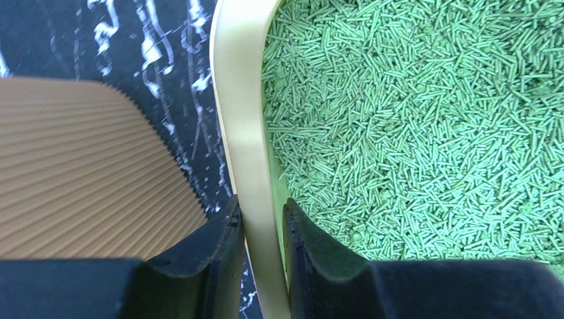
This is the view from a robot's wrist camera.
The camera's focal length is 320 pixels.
**Next: depth of pixel (550, 118) minus depth of pixel (216, 272).**
About 14.2 cm.

**Check: pixel (87, 192) nearer than 7 cm to camera?**
nope

**Pixel (168, 127) is how far from the camera?**
The camera is 26.3 cm from pixel (168, 127).

**Has pixel (126, 232) got more than 30 cm of space between it and the camera?**
nope

**Please report the distance between the lens and pixel (228, 63).**
11.0 cm, roughly.

**How far off is pixel (337, 89) from whoever took this picture?**
Around 21.2 cm.

**Not the pixel distance, the real one: how far is pixel (228, 63) from pixel (337, 89)?**
My estimate is 11.7 cm.

**What is the direct line distance between pixel (87, 192) and pixel (550, 118)?**
The distance is about 28.0 cm.

